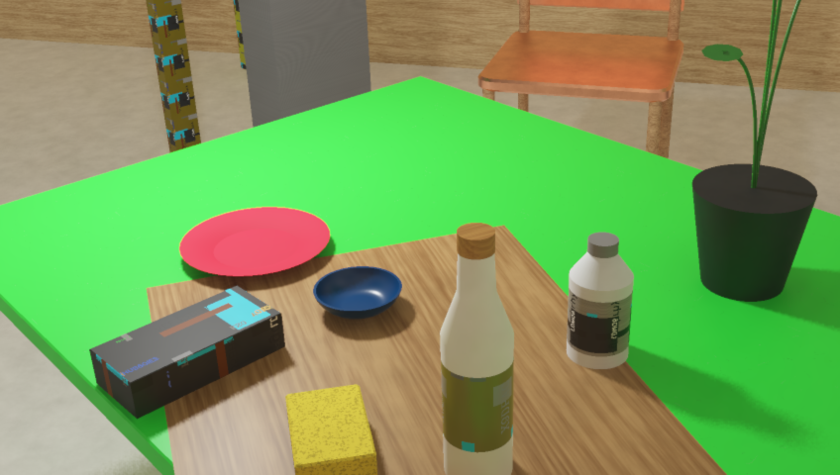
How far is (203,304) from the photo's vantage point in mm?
1069

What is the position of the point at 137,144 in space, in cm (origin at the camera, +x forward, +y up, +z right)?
(328.6, 29.9, -91.4)

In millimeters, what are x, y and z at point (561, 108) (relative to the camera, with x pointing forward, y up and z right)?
(3454, 439, 480)

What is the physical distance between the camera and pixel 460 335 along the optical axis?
801 millimetres

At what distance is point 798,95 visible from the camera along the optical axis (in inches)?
137.30

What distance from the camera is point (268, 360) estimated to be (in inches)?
41.18

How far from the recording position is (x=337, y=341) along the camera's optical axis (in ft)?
3.521

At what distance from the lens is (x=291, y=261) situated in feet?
3.968

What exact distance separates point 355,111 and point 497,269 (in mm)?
592

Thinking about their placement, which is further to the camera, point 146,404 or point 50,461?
point 50,461

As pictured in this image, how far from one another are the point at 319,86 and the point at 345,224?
1.280 meters

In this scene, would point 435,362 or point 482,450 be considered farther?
point 435,362

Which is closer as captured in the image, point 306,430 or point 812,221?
point 306,430

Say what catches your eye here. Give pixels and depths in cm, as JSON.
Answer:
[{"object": "bottle", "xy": [599, 305], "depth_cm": 97.9}, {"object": "box", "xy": [186, 350], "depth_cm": 99.1}]

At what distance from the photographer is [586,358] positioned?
3.317ft

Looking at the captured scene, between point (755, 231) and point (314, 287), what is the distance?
0.475m

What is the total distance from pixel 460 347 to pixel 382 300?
343 millimetres

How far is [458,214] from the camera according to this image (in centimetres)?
133.7
